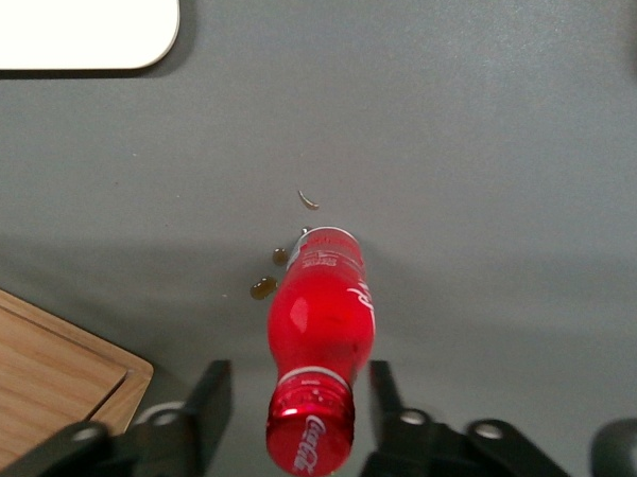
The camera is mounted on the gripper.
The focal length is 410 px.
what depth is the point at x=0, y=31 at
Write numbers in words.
ten inches
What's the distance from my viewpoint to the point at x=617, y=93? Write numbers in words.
ten inches
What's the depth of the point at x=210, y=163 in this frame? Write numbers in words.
eleven inches
